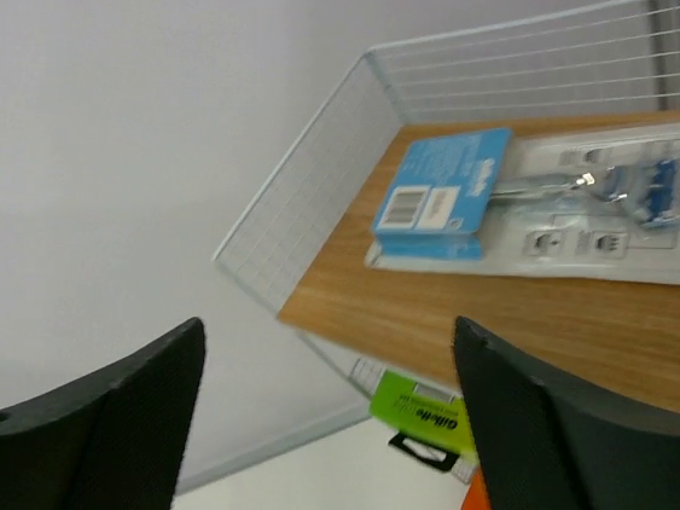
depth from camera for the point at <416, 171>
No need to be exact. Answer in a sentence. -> Along the camera's viewing axis, the point at <416, 171> is 308 millimetres out.
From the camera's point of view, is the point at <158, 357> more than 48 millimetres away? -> yes
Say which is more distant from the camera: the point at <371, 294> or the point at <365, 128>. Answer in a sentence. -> Of the point at <371, 294> and the point at <365, 128>, the one with the larger depth is the point at <365, 128>.
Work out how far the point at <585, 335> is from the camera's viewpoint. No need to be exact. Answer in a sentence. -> Relative to the camera, the point at <585, 335> sits at a depth of 211 millimetres.
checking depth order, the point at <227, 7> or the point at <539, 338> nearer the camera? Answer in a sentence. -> Between the point at <227, 7> and the point at <539, 338>, the one more in the foreground is the point at <539, 338>.
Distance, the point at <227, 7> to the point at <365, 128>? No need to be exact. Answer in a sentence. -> The segment joining the point at <227, 7> and the point at <365, 128> has a length of 140 millimetres.
